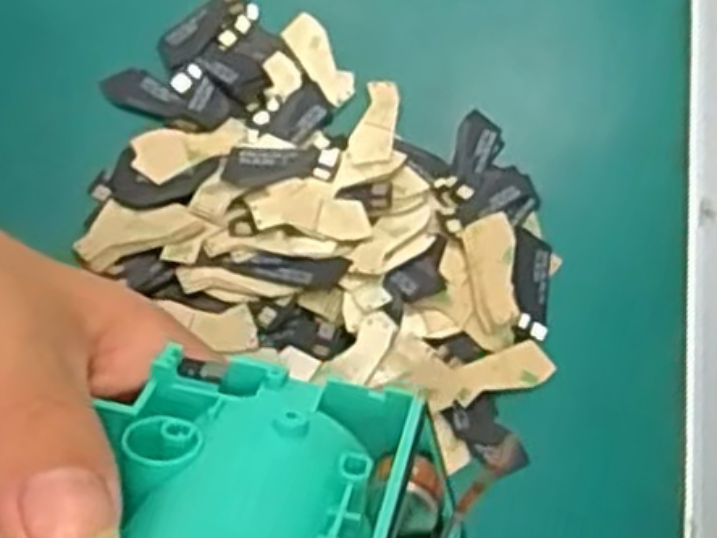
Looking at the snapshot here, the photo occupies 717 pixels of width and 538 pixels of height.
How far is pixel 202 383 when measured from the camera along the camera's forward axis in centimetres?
22.2

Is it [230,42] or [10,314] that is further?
[230,42]

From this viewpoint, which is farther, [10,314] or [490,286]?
[490,286]

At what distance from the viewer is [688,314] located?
1.184 ft

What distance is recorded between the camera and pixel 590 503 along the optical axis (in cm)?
33.1

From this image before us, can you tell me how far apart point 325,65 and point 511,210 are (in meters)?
0.082

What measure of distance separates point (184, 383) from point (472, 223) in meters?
0.157

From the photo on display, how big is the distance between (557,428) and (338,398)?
0.140m

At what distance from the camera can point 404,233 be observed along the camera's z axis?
1.148ft

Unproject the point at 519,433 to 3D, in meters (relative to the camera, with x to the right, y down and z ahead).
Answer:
(0.051, 0.052, 0.340)

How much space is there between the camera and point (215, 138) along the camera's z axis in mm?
361

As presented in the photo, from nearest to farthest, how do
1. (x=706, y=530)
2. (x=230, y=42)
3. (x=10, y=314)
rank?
1. (x=10, y=314)
2. (x=706, y=530)
3. (x=230, y=42)

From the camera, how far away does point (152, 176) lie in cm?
35.9

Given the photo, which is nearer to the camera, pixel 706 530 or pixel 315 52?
pixel 706 530

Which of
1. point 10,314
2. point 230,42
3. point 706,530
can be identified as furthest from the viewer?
point 230,42

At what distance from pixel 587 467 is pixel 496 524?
34mm

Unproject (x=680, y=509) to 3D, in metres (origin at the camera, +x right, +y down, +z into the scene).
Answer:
(0.102, 0.076, 0.335)

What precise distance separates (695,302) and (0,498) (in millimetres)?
253

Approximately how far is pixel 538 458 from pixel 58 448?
189 mm

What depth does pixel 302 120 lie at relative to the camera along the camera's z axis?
1.210 feet

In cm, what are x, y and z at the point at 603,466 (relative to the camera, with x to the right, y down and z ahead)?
(7.7, 6.2, 33.6)

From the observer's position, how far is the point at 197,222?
0.349m

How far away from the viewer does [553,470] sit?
13.22 inches
